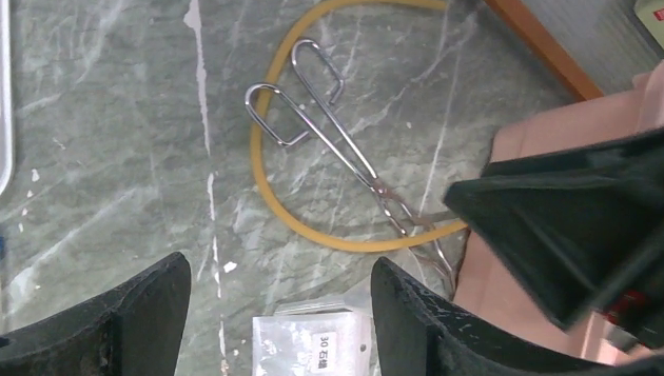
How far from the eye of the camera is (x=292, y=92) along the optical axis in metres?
0.320

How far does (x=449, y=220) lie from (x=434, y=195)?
2.7cm

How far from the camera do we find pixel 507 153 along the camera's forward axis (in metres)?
0.391

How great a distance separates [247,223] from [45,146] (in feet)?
0.425

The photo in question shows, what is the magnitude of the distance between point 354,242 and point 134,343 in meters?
0.257

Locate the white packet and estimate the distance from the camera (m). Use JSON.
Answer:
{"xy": [311, 339], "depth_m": 0.324}

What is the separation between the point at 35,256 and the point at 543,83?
43.3 cm

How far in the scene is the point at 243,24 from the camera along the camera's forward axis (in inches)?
11.93

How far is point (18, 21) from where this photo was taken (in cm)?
24.2

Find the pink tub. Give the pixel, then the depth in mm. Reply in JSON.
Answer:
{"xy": [538, 139], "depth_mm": 362}

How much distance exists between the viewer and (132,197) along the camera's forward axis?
0.888 ft

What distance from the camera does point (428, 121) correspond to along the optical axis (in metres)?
0.377

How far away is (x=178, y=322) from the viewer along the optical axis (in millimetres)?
131

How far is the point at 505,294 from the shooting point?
343 millimetres

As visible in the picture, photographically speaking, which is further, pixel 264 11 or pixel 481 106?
pixel 481 106

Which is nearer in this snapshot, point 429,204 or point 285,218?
point 285,218

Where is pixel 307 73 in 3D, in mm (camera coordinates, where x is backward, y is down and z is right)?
(-325, -81, -18)

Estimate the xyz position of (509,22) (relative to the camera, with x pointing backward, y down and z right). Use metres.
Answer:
(-0.389, -0.135, 0.144)

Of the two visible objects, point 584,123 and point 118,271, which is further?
point 584,123
